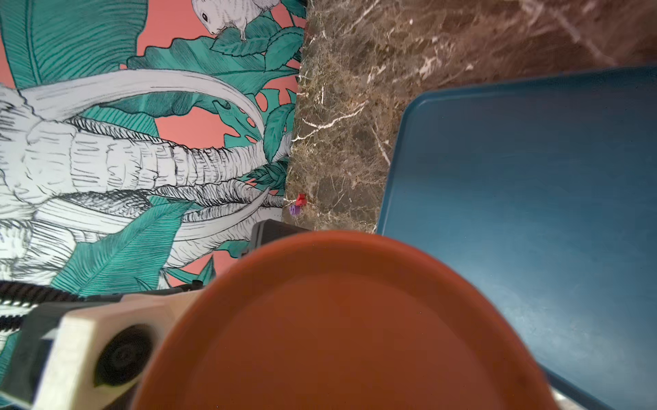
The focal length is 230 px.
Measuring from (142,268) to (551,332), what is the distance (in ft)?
2.484

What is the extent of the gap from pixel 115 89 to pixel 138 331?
59.6 cm

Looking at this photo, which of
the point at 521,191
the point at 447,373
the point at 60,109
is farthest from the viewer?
the point at 60,109

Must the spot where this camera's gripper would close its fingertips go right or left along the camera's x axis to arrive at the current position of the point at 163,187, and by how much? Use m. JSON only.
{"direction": "left", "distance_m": 0.393}

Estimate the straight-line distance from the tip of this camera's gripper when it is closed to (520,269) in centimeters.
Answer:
25.5

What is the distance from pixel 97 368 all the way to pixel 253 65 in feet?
2.255

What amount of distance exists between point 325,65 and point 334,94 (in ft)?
0.279

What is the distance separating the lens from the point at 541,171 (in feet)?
0.762

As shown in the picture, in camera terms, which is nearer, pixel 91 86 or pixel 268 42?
pixel 91 86

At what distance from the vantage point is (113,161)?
49.6 cm

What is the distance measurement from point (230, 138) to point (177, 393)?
63.4 cm

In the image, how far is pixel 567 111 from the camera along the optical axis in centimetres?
21.9

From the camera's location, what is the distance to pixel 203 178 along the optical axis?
1.984 feet

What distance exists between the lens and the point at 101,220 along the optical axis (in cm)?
50.4

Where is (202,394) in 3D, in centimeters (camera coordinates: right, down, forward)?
(-4.0, 5.6, 7.4)

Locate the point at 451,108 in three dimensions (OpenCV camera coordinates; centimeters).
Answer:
(16.7, -12.6, 30.4)

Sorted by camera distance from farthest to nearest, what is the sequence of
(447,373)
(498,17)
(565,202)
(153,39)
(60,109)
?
(153,39)
(60,109)
(498,17)
(565,202)
(447,373)

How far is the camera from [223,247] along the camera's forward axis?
67.3cm

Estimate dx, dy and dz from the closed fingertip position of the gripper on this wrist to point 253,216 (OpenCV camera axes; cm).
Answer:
(-22.1, -3.4, 61.2)

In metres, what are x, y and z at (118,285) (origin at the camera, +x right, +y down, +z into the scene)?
(-0.494, 0.167, 0.547)

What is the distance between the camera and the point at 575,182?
0.214m

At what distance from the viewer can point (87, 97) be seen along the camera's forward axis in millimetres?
454

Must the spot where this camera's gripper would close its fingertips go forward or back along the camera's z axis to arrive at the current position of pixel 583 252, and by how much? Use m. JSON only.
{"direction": "forward", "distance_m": 0.113}

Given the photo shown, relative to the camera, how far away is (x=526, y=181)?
0.241m

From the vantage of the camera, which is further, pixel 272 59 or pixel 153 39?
pixel 272 59

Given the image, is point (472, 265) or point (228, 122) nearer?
point (472, 265)

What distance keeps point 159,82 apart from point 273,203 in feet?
1.285
